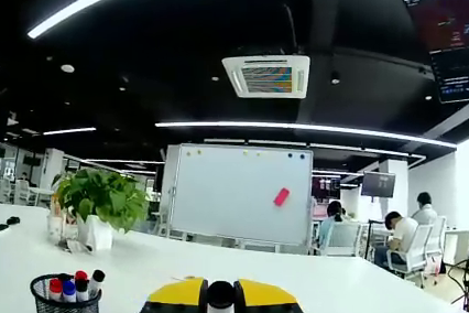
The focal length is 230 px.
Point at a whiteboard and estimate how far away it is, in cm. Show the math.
Location: (228, 186)
Edges: (175, 188), (310, 198)
Apparent size = √((310 − 175)² + (198 − 188)²) = 135 px
Actual size ≈ 89.0 cm
Depth = focal length × actual size ÷ apparent size = 230 × 89.0 ÷ 135 = 151.6 cm
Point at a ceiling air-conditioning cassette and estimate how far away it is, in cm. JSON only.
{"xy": [264, 76], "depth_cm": 251.3}
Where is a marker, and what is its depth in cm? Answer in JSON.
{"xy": [98, 276], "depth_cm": 21.5}
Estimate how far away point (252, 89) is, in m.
2.86
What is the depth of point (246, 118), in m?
4.20
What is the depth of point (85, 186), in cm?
71.4
